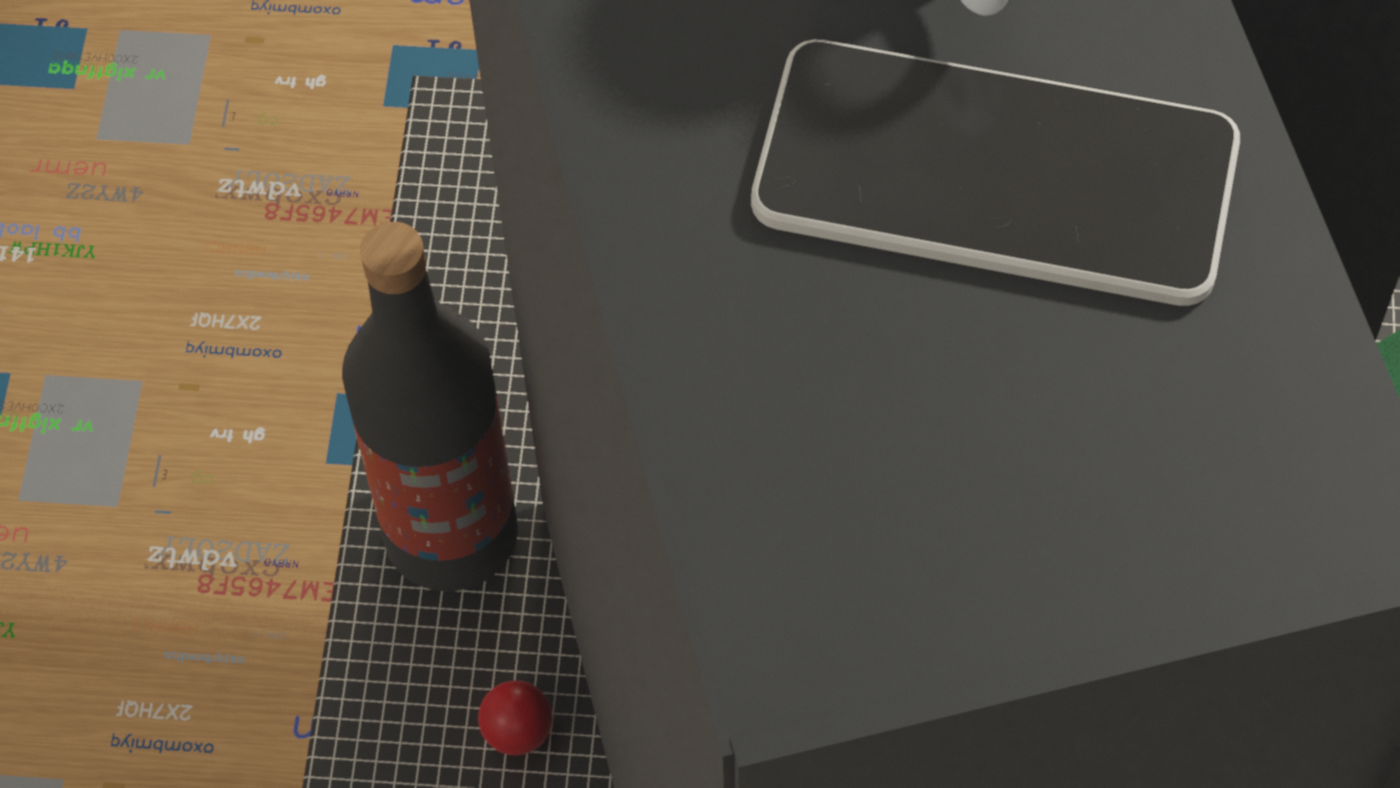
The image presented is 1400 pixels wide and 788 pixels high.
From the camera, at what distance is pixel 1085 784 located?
0.921m

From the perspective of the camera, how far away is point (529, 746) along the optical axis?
5.105ft

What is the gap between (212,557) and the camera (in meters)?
2.316

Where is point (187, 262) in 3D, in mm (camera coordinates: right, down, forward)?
(-431, -110, 2450)

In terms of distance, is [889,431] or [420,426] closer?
[889,431]

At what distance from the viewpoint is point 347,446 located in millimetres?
2363

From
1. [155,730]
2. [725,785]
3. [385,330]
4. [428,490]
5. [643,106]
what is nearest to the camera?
[725,785]

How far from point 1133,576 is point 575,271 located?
0.226 m

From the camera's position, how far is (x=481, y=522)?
157.0cm

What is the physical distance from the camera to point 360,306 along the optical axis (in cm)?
242.6

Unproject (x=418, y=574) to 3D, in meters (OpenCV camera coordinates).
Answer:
(-0.156, 0.100, 1.615)

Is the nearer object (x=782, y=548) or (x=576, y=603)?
(x=782, y=548)

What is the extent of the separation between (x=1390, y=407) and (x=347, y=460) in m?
1.551

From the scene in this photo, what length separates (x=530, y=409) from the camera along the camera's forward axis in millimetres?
1528

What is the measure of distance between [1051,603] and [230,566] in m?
1.532

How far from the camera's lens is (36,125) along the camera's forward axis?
252.1 cm

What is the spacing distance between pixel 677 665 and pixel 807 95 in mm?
187
